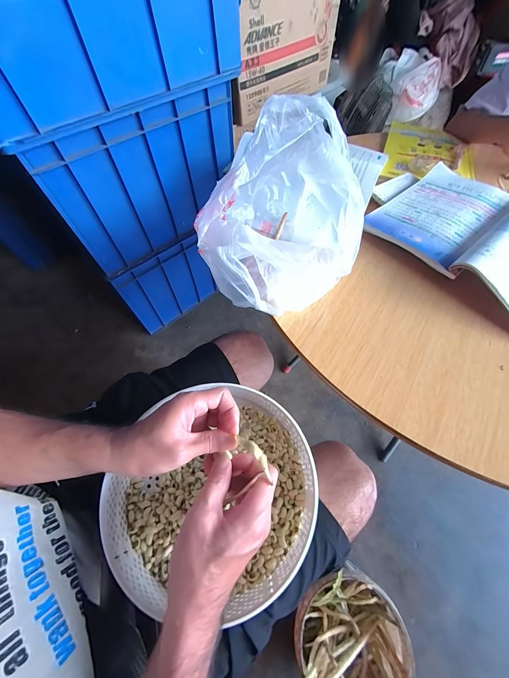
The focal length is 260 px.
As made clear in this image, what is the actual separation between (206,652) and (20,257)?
4.788ft

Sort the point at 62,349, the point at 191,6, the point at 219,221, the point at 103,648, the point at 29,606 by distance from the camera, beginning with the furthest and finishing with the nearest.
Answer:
the point at 62,349 → the point at 191,6 → the point at 219,221 → the point at 103,648 → the point at 29,606

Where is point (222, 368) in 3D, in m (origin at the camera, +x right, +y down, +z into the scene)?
(-0.051, 0.047, 0.415)

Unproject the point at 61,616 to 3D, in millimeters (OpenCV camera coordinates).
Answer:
(-169, 242, 226)

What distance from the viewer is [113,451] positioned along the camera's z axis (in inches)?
9.76

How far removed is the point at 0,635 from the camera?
19.7 centimetres

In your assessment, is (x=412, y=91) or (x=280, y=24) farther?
(x=412, y=91)

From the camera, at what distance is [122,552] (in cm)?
28.4

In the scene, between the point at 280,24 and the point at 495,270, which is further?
the point at 280,24

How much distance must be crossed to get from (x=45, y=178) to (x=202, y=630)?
2.262 ft

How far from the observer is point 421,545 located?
2.209ft

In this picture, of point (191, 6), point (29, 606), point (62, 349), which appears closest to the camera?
point (29, 606)

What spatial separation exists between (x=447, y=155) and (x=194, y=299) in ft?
2.840

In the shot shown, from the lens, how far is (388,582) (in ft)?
2.090

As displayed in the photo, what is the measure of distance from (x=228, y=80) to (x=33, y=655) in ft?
2.952

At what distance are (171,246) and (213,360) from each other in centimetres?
49.6

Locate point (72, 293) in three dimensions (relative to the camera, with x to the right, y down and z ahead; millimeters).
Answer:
(-760, -192, 1081)

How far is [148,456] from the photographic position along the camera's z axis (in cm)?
24.1

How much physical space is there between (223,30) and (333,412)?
961 millimetres

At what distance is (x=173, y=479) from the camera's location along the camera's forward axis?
1.111ft

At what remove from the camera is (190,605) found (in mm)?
194

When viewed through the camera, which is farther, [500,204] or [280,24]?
[280,24]

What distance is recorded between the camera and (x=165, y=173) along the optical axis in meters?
0.640
